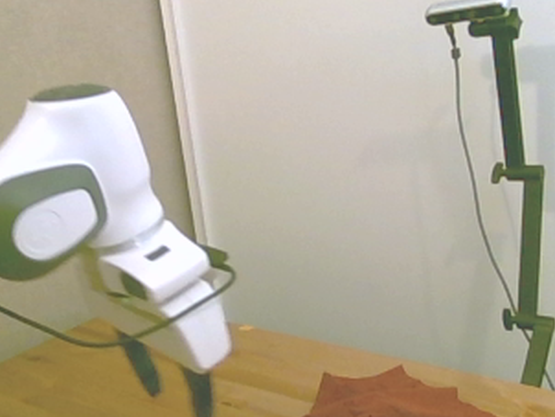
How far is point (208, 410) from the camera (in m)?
0.71
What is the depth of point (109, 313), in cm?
72.2
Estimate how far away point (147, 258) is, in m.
0.61
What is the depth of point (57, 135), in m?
0.56
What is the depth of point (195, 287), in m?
0.62
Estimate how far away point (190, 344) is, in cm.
61.1
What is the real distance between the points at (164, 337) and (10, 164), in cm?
20.9
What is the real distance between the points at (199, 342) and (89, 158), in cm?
18.1
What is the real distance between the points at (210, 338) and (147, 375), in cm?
17.2
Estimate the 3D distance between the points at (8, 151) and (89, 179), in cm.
6.4
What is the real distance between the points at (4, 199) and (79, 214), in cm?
5.9
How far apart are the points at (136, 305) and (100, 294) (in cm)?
6.6
